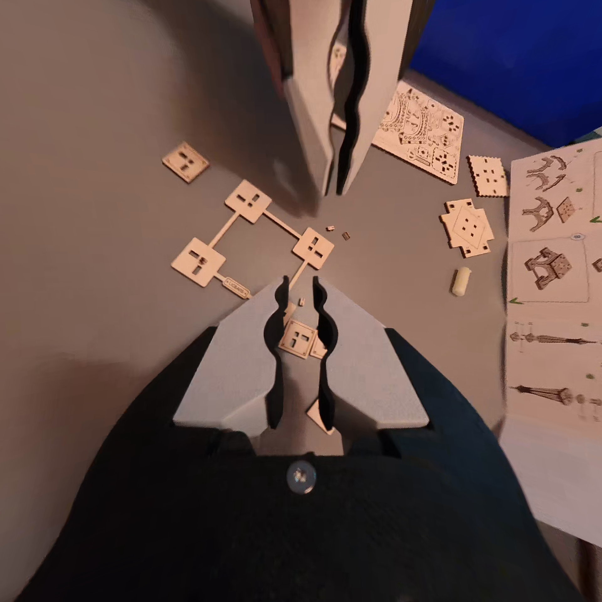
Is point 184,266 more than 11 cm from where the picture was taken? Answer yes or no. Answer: yes
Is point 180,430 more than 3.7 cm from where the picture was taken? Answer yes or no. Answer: yes
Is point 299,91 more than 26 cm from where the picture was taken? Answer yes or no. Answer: no
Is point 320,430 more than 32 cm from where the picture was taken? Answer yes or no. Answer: no
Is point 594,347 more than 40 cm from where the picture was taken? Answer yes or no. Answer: no
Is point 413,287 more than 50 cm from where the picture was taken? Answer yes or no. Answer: no
